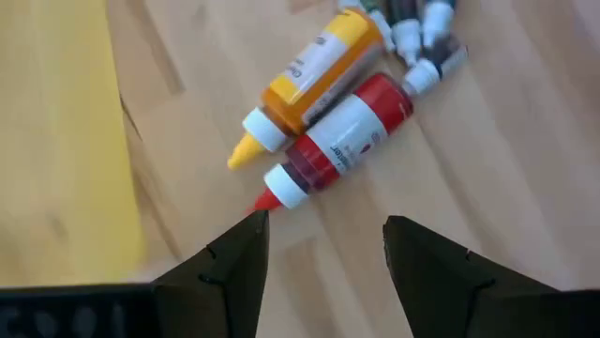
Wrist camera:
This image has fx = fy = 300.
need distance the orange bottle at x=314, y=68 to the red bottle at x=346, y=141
Approx. 0.045 m.
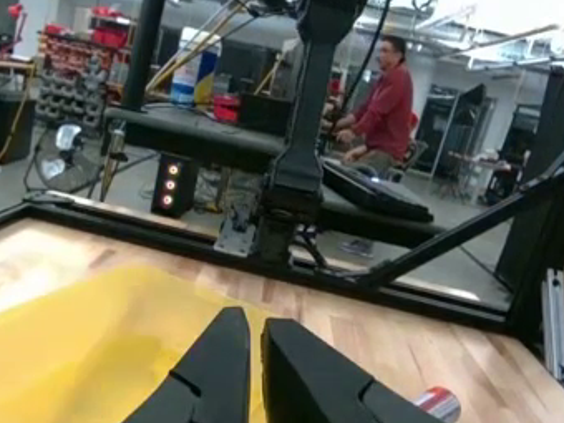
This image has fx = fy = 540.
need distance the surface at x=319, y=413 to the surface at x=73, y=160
Approx. 3.334 m.
